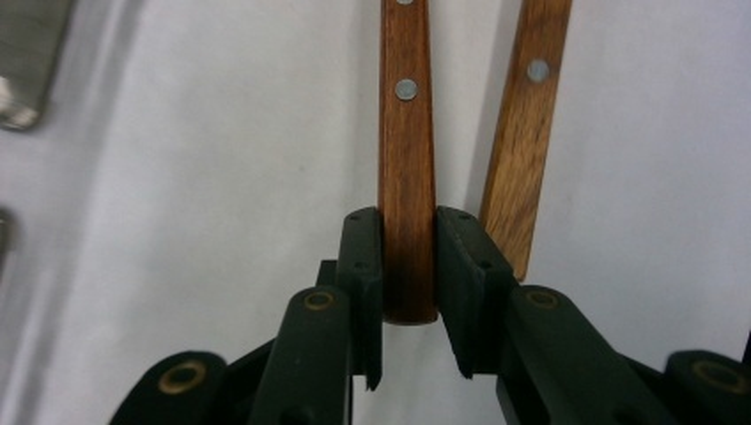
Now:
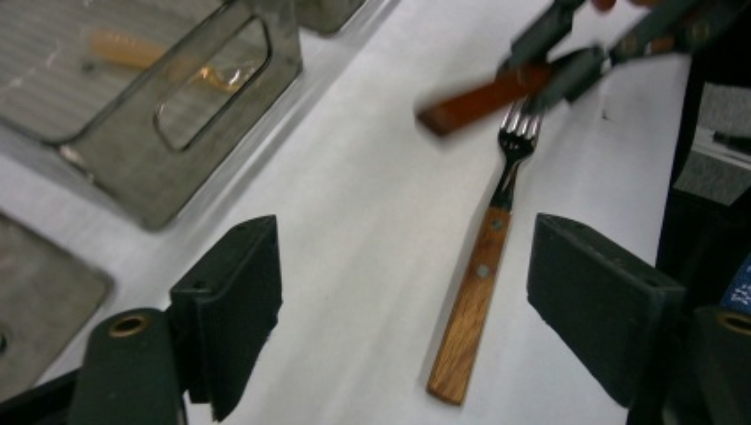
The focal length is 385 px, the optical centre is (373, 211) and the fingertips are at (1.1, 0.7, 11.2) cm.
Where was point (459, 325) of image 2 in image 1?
[508, 169]
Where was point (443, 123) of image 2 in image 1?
out of view
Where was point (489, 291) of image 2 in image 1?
[551, 101]
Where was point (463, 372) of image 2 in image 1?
[522, 238]
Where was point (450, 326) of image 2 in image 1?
[494, 173]
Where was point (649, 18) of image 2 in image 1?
out of view
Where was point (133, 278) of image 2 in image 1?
[35, 202]
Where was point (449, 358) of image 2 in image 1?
[498, 221]
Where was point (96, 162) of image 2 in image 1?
out of view
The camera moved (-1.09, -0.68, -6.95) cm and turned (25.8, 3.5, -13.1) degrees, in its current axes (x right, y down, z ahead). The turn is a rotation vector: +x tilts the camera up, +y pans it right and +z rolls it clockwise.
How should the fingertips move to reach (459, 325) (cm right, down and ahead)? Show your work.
Match in image 1: (508, 169)
Lens distortion: small
With the camera's turn undone = (508, 169) rotated by (-25.8, -3.5, 13.1) degrees = (476, 377)
Parallax in y = 377 - 325 = 52 px
Pixels from centre = 377 - 211 = 166 px
Depth = (focal length × move down - pixels from centre × move ahead) / parallax = (385 × (-0.68) - 166 × (-6.95)) / 52 = (-261.8 - (-1153.7)) / 52 = 891.9 / 52 = 17.2 cm
Right of the camera = (x - centre x) × depth / focal length = (459 - 373) × 17.2 / 385 = 3.8 cm
Down from the camera = (y - centre y) × depth / focal length = (325 - 211) × 17.2 / 385 = 5.1 cm
Offset = (right, down, depth) - fingertips = (3.8, 5.1, 17.2) - (1.1, 0.7, 11.2) = (2.7, 4.4, 6.0) cm
Would the fingertips close on that exact spot? no
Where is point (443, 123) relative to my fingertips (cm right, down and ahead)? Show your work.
Match in image 1: out of view, so can't triangulate
Depth ≈ 14.1 cm
Right of the camera = (x - centre x) × depth / focal length = (443 - 373) × 14.1 / 385 = 2.6 cm
Down from the camera = (y - centre y) × depth / focal length = (123 - 211) × 14.1 / 385 = -3.2 cm
Offset = (right, down, depth) - fingertips = (2.6, -3.2, 14.1) - (1.1, 0.7, 11.2) = (1.5, -3.9, 2.9) cm
Would the fingertips close on that exact spot? no
